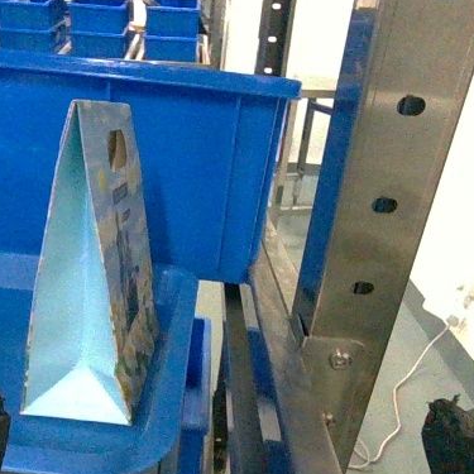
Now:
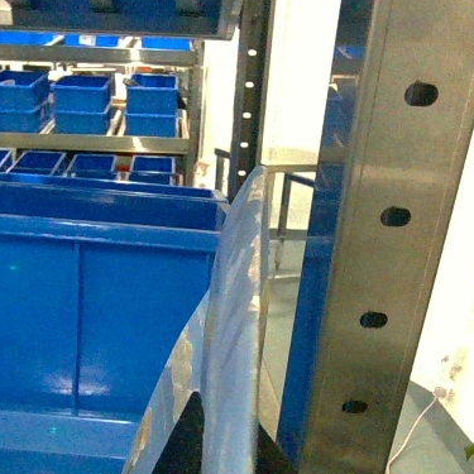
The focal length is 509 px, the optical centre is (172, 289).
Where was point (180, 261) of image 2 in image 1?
[208, 104]
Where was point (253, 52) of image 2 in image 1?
out of view
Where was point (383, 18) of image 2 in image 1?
out of view
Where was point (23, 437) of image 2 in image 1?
hidden
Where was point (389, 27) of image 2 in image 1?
out of view
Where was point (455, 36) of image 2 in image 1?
out of view
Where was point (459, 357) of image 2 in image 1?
out of view
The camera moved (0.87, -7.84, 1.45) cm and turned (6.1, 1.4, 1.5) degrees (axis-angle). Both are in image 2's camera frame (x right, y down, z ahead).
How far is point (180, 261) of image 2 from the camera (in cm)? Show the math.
In image 1: (208, 104)
Lens distortion: small
Without the rotation = (208, 104) rotated by (-6.1, -1.4, -1.5) degrees = (191, 163)
Disparity in y = 163 - 261 = -98 px
Pixels from centre = 163 - 289 = -126 px
Depth = (focal length * move down - pixels from centre * move ahead) / disparity = (509 * (-7.84) - (-126) * 1.45) / (-98) = (-3990.56 - (-182.7)) / (-98) = -3807.86 / (-98) = 38.9 cm
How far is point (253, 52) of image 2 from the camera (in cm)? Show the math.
In image 1: out of view, so can't triangulate
Estimated depth ≈ 79.0 cm
